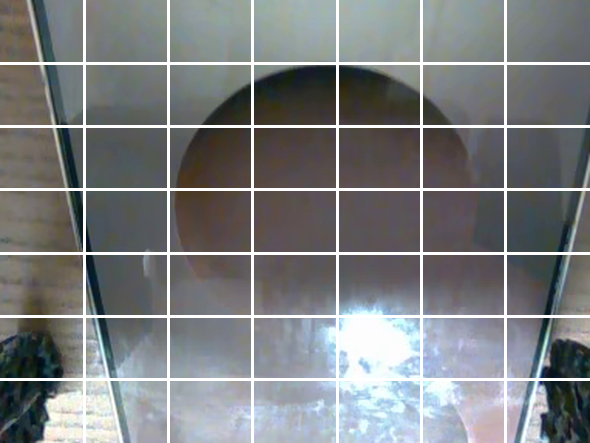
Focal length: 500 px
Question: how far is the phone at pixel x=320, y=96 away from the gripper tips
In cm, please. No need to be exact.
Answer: 5 centimeters

